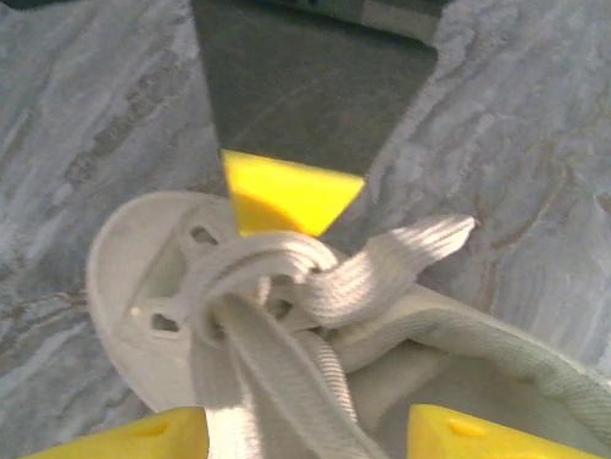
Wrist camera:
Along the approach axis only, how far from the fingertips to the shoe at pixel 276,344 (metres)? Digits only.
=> 0.017
